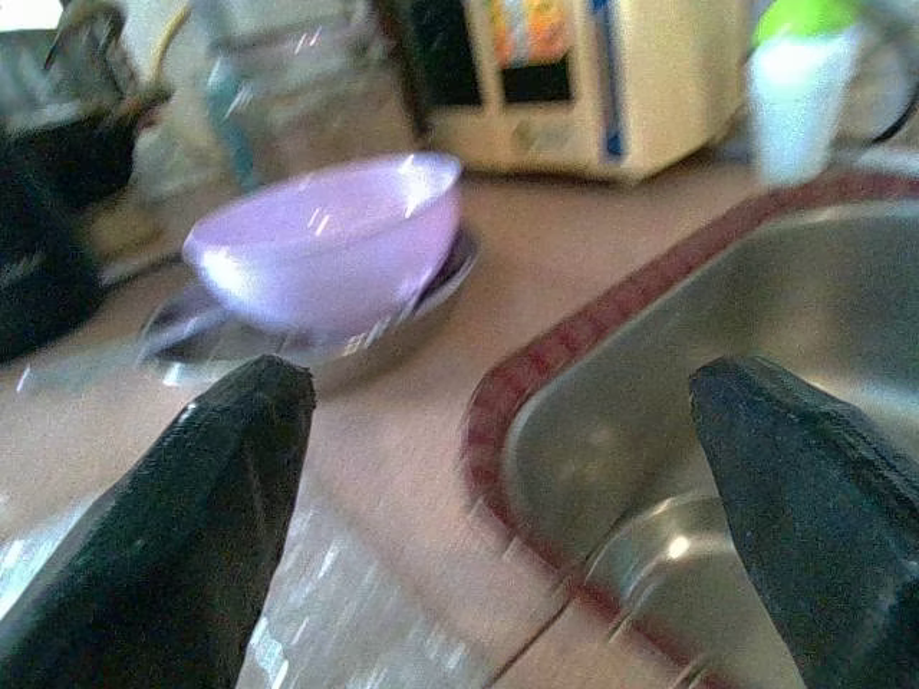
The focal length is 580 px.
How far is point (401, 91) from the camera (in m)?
0.457
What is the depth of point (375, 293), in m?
0.272
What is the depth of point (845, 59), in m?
0.325
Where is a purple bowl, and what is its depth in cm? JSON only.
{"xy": [323, 254], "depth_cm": 24.8}
